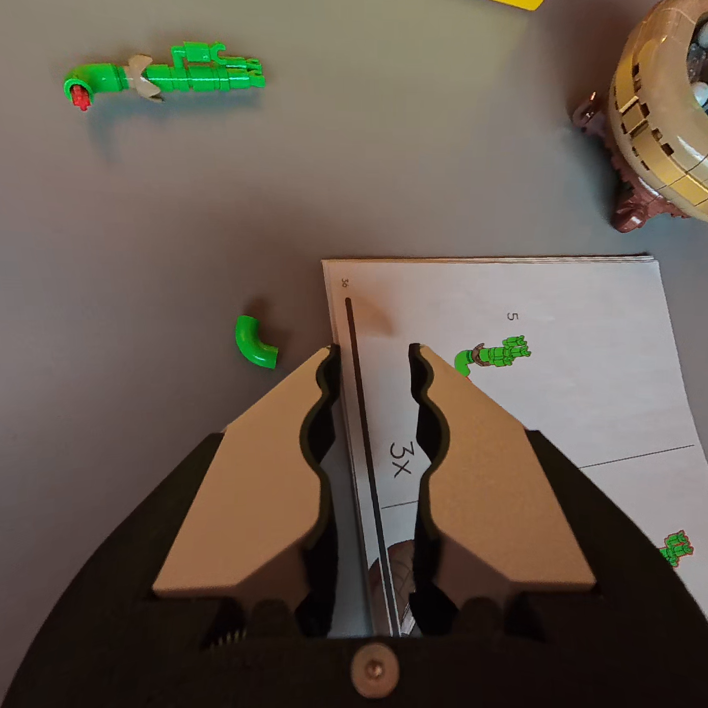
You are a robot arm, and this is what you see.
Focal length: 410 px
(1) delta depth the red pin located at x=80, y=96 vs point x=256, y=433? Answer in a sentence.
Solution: The red pin located at x=80, y=96 is farther from the camera than point x=256, y=433 by 48 mm.
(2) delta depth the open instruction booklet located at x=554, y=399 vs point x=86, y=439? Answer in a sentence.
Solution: The open instruction booklet located at x=554, y=399 is farther from the camera than point x=86, y=439 by 44 mm.
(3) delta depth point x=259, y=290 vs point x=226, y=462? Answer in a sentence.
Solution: Point x=259, y=290 is farther from the camera than point x=226, y=462 by 72 mm.
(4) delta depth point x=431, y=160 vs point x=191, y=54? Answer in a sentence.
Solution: Point x=431, y=160 is farther from the camera than point x=191, y=54 by 33 mm.
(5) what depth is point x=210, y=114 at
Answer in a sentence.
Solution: Relative to the camera, point x=210, y=114 sits at a depth of 171 mm.
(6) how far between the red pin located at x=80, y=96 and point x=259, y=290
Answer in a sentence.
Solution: Point x=259, y=290 lies at a distance from the red pin located at x=80, y=96 of about 78 mm.
